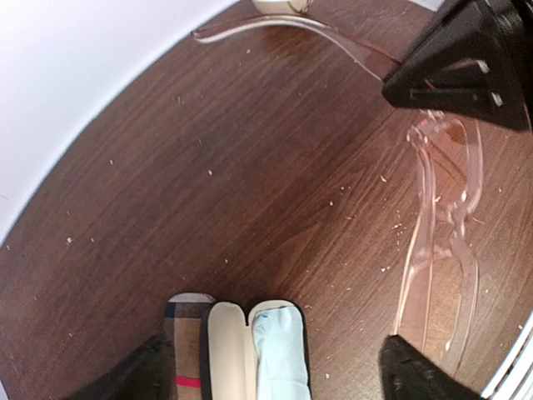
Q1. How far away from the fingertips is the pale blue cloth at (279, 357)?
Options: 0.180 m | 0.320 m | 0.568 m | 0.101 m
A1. 0.180 m

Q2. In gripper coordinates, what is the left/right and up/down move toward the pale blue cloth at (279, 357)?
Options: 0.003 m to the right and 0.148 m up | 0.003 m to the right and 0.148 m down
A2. 0.003 m to the right and 0.148 m down

